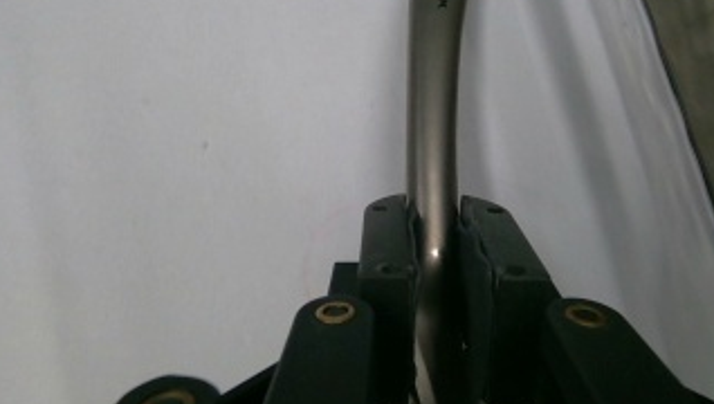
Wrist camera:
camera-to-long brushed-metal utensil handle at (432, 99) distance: 10 centimetres
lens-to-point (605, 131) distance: 13 centimetres
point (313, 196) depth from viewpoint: 14 centimetres
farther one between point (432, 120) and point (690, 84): Point (690, 84)
